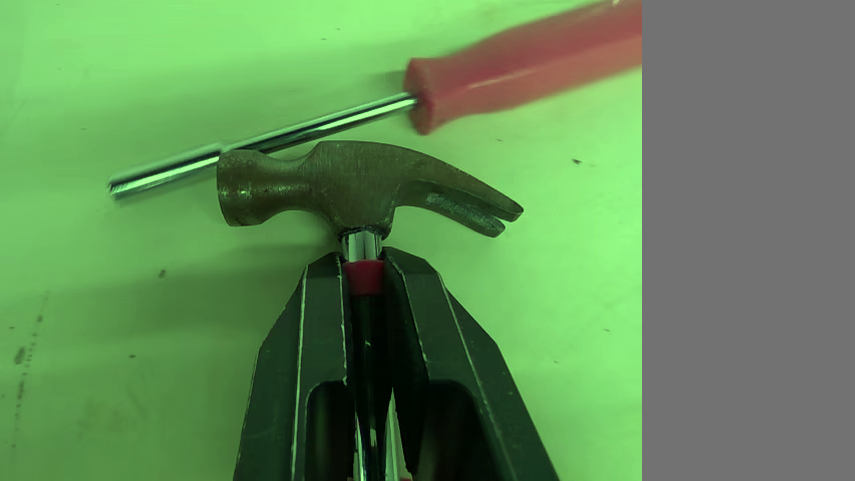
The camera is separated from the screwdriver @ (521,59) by 10.5 centimetres.
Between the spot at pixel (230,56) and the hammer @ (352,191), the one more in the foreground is the hammer @ (352,191).
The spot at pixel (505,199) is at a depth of 9.9 centimetres.
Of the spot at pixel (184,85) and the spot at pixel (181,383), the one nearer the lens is the spot at pixel (181,383).
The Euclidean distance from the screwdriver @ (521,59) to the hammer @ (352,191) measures 6.0 centimetres.
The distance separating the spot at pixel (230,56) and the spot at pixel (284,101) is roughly 2.9 centimetres.
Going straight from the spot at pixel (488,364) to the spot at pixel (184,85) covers 12.3 centimetres.
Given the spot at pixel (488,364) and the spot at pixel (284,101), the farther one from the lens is the spot at pixel (284,101).
